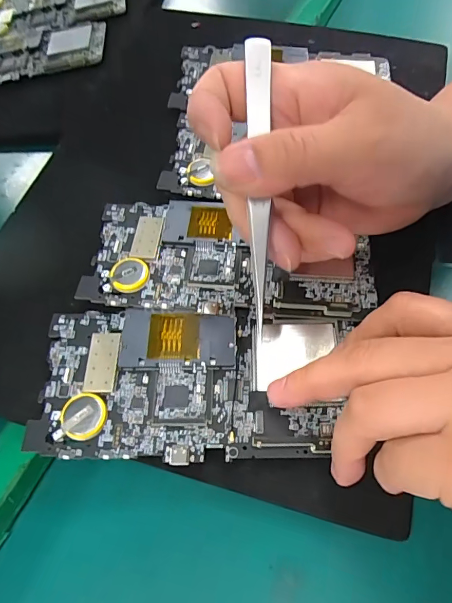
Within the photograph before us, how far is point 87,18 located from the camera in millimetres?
378

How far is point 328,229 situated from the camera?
0.544 ft

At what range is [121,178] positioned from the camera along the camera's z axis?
1.066ft

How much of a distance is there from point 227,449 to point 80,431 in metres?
0.07

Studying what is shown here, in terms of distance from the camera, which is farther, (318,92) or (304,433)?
(304,433)

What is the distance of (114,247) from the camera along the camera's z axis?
0.23m

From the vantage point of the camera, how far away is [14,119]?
33.0 cm

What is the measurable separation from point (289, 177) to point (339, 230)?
3.3 centimetres

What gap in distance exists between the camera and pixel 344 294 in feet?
0.69

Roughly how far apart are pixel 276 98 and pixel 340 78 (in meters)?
0.03

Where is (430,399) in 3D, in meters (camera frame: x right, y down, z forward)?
(0.065, 0.031, 0.126)

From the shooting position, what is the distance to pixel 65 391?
19.4 cm

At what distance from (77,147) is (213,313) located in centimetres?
20.1

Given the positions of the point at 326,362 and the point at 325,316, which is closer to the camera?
the point at 326,362

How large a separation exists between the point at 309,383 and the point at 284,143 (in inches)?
3.74

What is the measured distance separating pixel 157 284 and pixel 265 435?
0.309 ft

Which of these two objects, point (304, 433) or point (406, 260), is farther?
point (406, 260)

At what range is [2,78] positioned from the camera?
351 millimetres

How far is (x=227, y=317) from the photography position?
8.12 inches

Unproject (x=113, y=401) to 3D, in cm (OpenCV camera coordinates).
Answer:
(-5.3, 4.7, 19.2)

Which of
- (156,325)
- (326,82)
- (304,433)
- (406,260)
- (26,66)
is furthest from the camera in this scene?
(26,66)

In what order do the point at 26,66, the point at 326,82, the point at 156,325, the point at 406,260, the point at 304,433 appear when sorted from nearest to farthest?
the point at 326,82, the point at 304,433, the point at 156,325, the point at 406,260, the point at 26,66

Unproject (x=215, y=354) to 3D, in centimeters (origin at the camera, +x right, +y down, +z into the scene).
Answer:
(-0.5, 2.6, 19.8)
